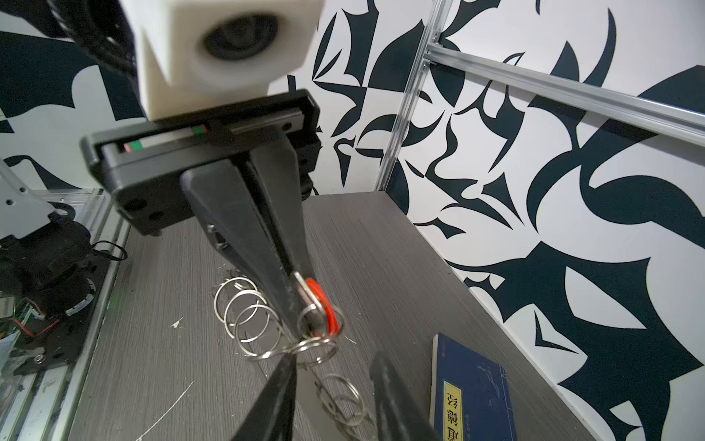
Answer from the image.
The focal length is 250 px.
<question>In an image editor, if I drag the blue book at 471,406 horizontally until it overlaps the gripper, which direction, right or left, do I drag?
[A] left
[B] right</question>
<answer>[A]</answer>
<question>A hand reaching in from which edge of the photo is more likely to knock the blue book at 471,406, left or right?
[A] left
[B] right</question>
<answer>[B]</answer>
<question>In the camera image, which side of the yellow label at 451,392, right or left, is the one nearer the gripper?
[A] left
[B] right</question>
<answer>[A]</answer>
